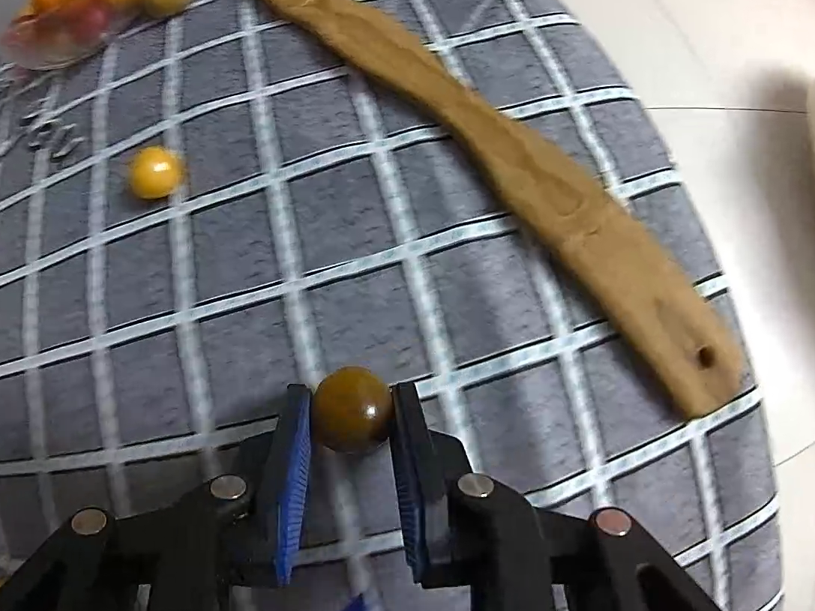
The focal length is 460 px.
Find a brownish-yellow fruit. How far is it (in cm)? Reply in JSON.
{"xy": [352, 402], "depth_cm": 11.0}
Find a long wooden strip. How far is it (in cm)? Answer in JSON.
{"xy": [552, 196], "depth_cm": 13.7}
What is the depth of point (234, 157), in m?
0.169
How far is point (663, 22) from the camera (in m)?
0.823
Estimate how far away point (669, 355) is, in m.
0.116
